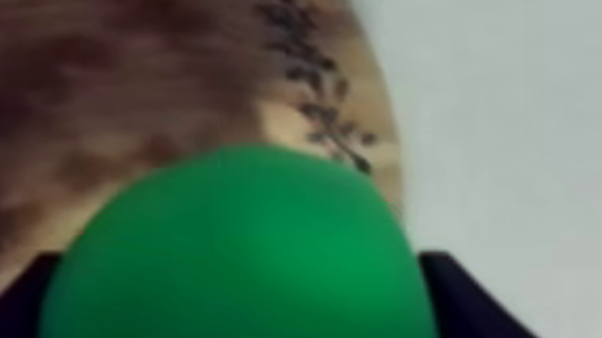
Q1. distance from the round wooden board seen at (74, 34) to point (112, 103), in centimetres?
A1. 2.7 centimetres

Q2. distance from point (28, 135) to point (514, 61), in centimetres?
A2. 19.3 centimetres

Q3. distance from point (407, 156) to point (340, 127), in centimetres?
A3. 3.9 centimetres

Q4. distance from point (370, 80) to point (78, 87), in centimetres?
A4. 10.2 centimetres

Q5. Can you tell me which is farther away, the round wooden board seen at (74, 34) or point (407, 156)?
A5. point (407, 156)

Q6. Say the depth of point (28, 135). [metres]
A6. 0.259 metres

